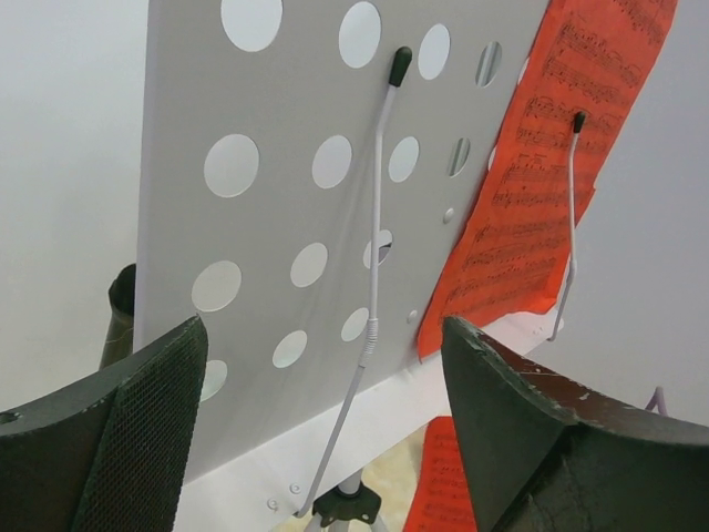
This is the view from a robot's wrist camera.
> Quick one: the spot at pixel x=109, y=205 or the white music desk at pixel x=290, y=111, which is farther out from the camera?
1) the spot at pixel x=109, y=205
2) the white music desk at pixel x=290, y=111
1
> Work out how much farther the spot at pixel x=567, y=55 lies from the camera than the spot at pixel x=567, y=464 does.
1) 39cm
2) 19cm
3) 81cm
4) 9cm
2
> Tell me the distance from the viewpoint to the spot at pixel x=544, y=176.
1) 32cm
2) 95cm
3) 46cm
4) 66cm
1
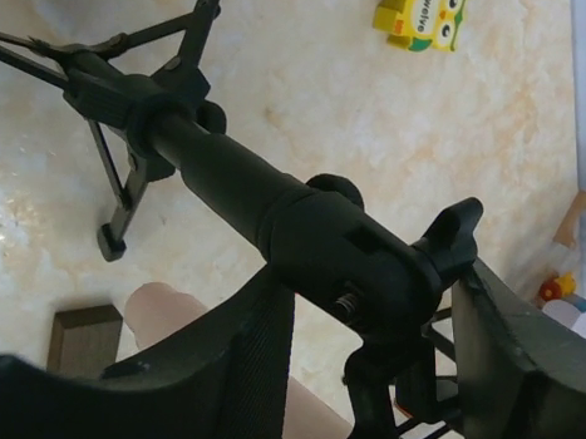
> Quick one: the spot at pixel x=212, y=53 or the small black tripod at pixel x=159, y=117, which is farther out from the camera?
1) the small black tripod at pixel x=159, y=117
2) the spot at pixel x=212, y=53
2
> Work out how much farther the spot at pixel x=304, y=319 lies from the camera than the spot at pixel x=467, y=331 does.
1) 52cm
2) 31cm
2
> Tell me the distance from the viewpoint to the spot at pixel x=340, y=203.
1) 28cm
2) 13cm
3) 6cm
2
